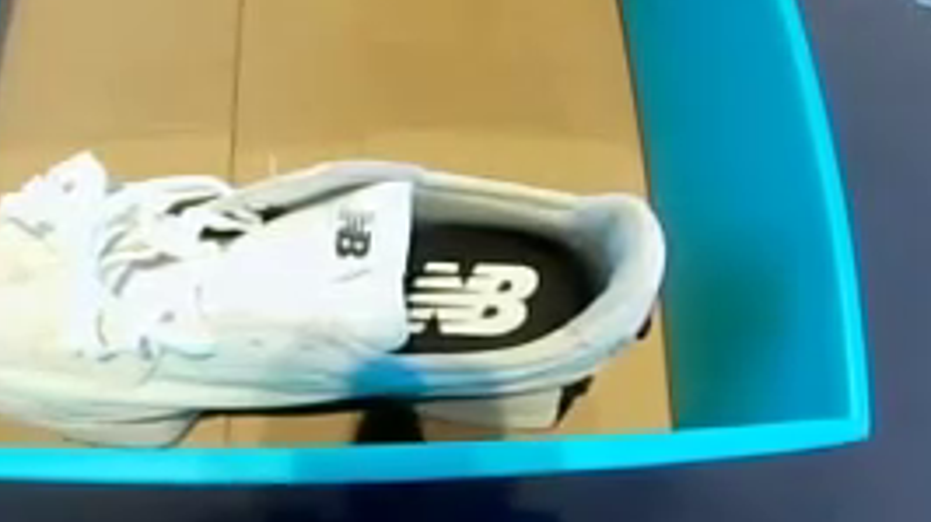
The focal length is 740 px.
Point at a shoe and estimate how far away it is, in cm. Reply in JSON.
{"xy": [113, 313], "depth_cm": 23.5}
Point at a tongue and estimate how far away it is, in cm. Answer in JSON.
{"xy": [316, 268], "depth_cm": 21.7}
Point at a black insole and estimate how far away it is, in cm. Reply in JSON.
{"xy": [488, 292], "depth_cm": 28.8}
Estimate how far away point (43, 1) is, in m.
0.34
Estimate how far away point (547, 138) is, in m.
0.36
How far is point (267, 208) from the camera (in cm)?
24.3
